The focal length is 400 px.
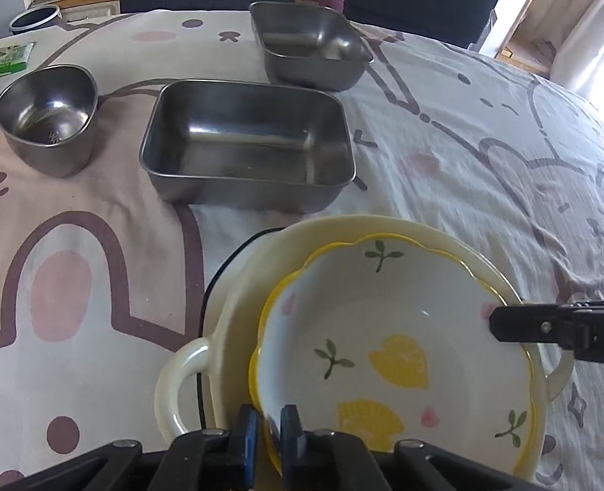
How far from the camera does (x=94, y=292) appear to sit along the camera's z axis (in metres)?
0.22

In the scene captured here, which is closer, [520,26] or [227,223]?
[227,223]

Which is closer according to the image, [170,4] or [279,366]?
[279,366]

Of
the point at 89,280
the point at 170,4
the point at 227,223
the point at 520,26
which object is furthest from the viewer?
the point at 520,26

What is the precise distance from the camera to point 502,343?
193 millimetres

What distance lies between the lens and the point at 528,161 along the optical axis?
0.42m

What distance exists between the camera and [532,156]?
1.408 feet

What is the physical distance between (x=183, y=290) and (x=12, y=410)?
129 millimetres

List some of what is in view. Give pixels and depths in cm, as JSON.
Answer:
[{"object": "floral bowl", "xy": [390, 348], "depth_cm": 20.2}]

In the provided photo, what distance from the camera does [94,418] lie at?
18.4cm

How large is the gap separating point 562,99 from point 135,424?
787mm

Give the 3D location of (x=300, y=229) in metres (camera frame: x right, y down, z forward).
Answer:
(-0.001, -0.008, 0.196)

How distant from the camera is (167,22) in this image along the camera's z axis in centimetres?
42.0

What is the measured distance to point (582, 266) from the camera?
1.142ft

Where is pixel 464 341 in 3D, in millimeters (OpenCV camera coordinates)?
(89, 49, 201)

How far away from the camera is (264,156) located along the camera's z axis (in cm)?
31.4

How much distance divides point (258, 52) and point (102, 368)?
1.168ft

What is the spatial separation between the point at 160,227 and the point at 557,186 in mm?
433
